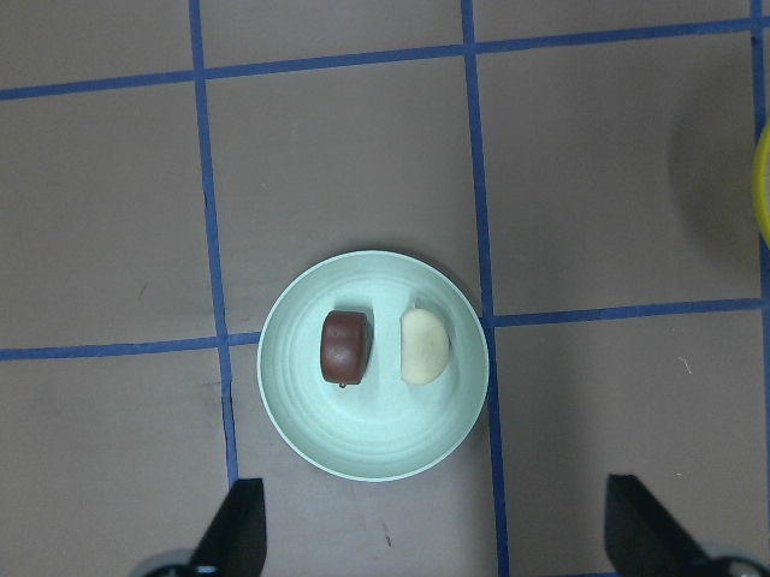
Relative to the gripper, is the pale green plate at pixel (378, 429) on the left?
yes
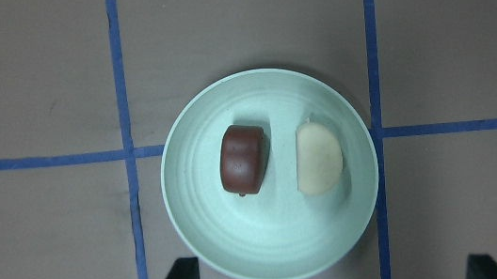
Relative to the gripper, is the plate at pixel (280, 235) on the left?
yes
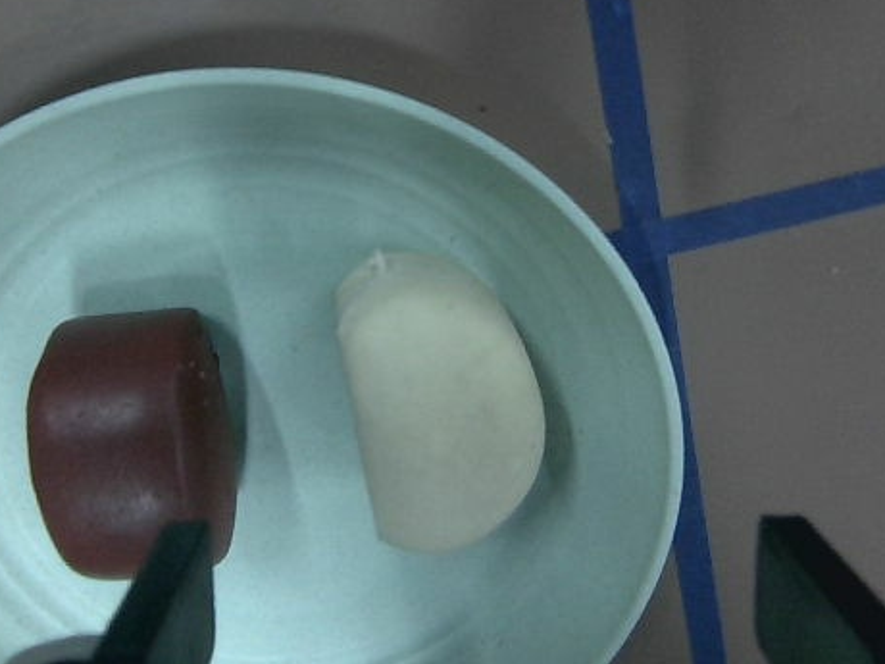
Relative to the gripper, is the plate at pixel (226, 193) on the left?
yes
